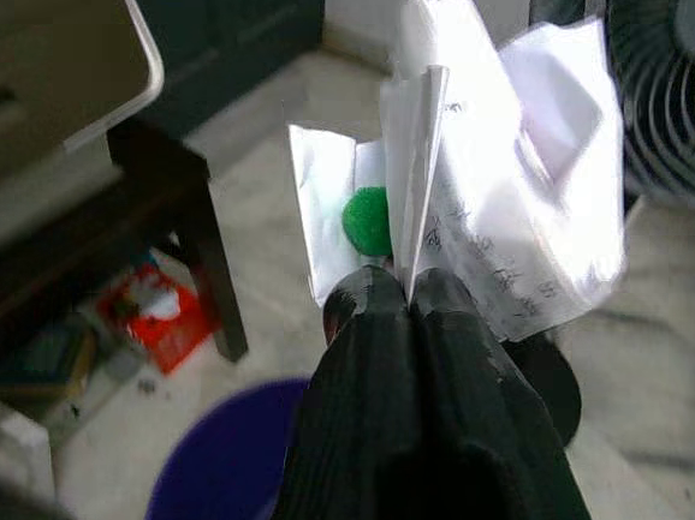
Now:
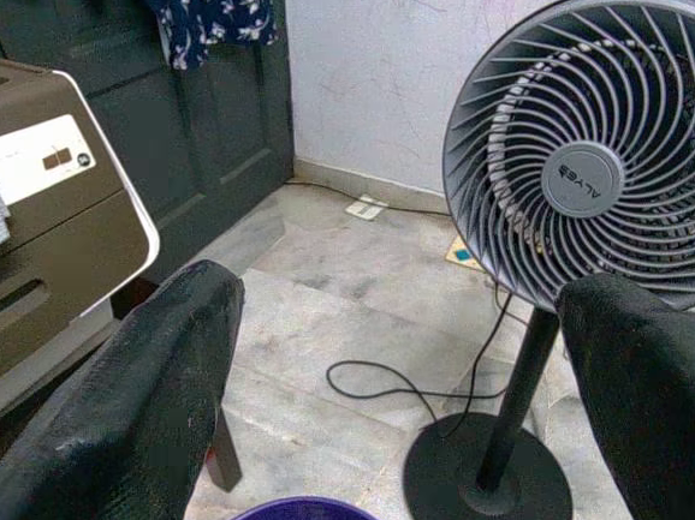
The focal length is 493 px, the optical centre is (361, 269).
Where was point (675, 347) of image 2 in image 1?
on the gripper
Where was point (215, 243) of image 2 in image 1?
[232, 107]
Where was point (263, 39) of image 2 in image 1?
out of view
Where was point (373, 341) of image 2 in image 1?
hidden
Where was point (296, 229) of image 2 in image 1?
[320, 103]
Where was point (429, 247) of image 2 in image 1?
hidden
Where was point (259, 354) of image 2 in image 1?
[272, 232]
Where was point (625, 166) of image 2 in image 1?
out of view
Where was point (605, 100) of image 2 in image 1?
out of view
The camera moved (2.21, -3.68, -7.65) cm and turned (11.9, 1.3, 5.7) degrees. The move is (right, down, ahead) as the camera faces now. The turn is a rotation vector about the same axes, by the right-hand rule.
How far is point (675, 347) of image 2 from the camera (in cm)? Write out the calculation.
Same point in image 1: it moves with the camera, so can't triangulate
Estimated depth: about 6.8 cm
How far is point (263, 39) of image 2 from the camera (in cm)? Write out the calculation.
Same point in image 1: out of view, so can't triangulate
Estimated depth: about 120.3 cm
